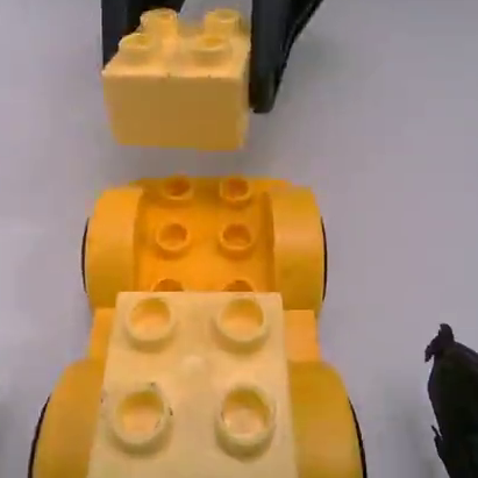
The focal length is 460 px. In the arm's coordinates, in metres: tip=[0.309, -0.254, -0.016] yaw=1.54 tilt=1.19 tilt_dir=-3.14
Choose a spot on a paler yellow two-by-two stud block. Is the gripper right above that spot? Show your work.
Paler yellow two-by-two stud block: at (195, 386)
Where the gripper would land: (208, 368)
Offset right in the image ≈ -0.001 m
Offset up in the image ≈ -0.010 m
Image right, in the arm's axes = (cos(yaw), sin(yaw)) = (cos(1.54), sin(1.54)) = (0.031, 1.000)
Image up, in the arm's axes = (-sin(yaw), cos(yaw)) = (-1.000, 0.031)
Move = offset right × image right + offset up × image up = -0.001 × (0.031, 1.000) + (-0.010) × (-1.000, 0.031) = (0.010, -0.001) m
New position = tip + move = (0.309, -0.254) + (0.010, -0.001) = (0.319, -0.255) m
Distance to move = √(0.010² + (-0.001)²) = 0.010 m
Lined up (within 0.02 m)? 0.010 < 0.02, so yes
